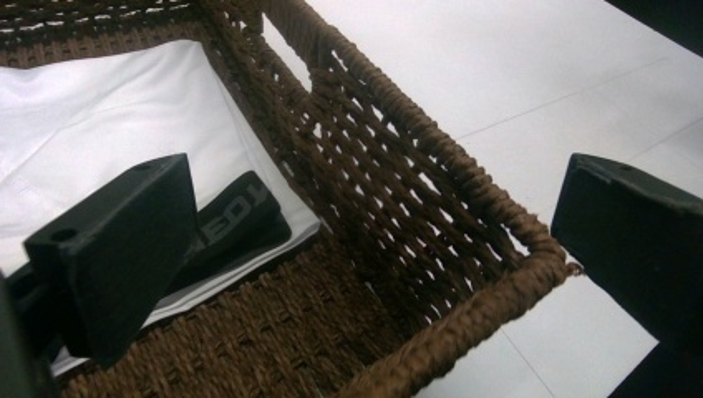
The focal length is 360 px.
* **the white cloth at (100,106) depth (from camera):** 249 mm.
* **camera range to the spot at (627,143):** 357 mm.
* **the spot at (528,135) behind the spot at (158,80) (depth):** 69 mm.
* **larger camera distance the spot at (27,47) or the spot at (614,354):** The spot at (27,47).
* **Euclidean the spot at (158,80)–the white cloth at (100,106):** 44 mm.
* **estimated depth of the spot at (284,327):** 195 mm.
